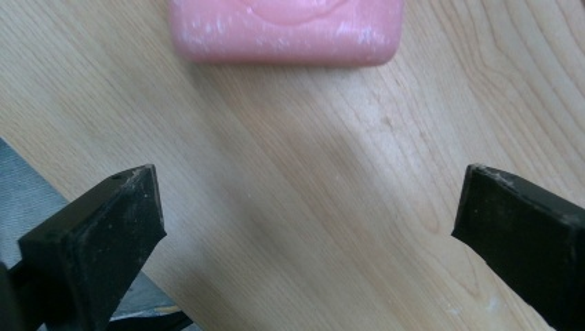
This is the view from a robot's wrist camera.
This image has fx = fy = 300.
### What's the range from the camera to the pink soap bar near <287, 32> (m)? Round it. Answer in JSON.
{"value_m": 0.09}

